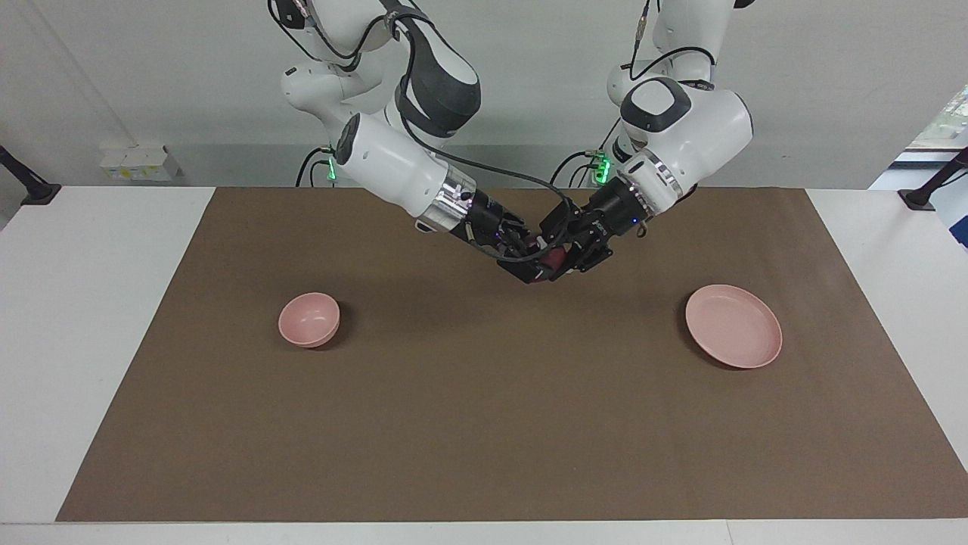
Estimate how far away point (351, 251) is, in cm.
110.8
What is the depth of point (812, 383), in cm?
92.7
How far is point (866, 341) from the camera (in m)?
0.99
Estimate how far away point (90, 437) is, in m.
0.84
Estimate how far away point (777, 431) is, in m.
0.87
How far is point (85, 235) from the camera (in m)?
1.12
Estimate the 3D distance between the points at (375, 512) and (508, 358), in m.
0.37
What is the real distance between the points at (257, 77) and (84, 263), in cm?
90.7
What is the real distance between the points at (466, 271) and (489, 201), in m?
0.44
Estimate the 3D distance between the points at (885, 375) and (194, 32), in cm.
211.7
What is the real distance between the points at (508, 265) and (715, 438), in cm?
55.3
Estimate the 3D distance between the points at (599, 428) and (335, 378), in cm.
52.0
